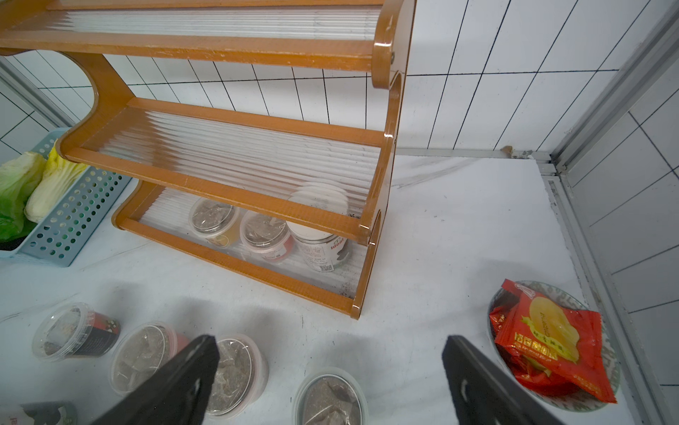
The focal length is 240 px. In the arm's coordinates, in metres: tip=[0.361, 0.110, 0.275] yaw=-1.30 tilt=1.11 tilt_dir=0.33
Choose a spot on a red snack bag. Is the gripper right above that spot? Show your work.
Red snack bag: pixel (552, 334)
Where the gripper would land: (350, 382)
Offset right in the picture ≈ 0.213 m
Offset up in the picture ≈ 0.041 m
Picture right, in the arm's axes = (cos(yaw), sin(yaw)) = (cos(-1.30), sin(-1.30)) = (0.267, -0.964)
Picture up, in the arm's axes = (-sin(yaw), cos(yaw)) = (0.964, 0.267)
Move = offset right × picture right + offset up × picture up = 0.213 × (0.267, -0.964) + 0.041 × (0.964, 0.267) = (0.096, -0.194) m
Goal = tip + move = (0.361, 0.110) + (0.096, -0.194) = (0.457, -0.084) m
Length of the move = √(0.096² + (-0.194)²) = 0.216 m
Lined up (within 0.02 m)? 0.216 ≥ 0.02, so no
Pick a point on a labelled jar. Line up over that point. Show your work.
Labelled jar: pixel (215, 217)
Where the gripper would land: (350, 382)
Offset right in the picture ≈ -0.202 m
Offset up in the picture ≈ 0.197 m
Picture right, in the arm's axes = (cos(yaw), sin(yaw)) = (cos(-1.30), sin(-1.30)) = (0.267, -0.964)
Picture up, in the arm's axes = (-sin(yaw), cos(yaw)) = (0.964, 0.267)
Move = offset right × picture right + offset up × picture up = -0.202 × (0.267, -0.964) + 0.197 × (0.964, 0.267) = (0.136, 0.247) m
Goal = tip + move = (0.361, 0.110) + (0.136, 0.247) = (0.497, 0.357) m
Length of the move = √(0.136² + 0.247²) = 0.282 m
Already lined up (within 0.02 m)? 0.282 ≥ 0.02, so no
